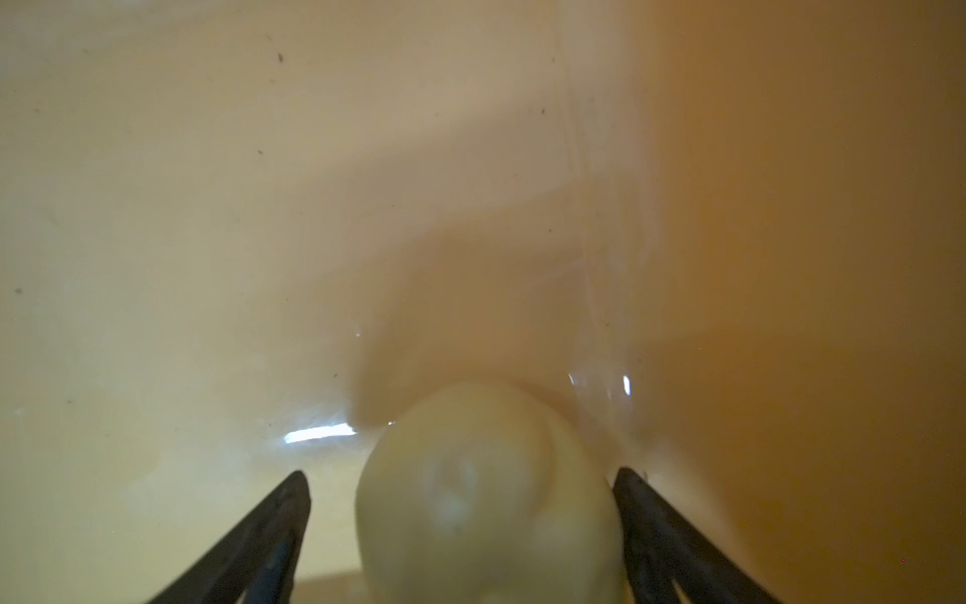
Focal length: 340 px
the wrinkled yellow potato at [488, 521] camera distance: 7.5 centimeters.
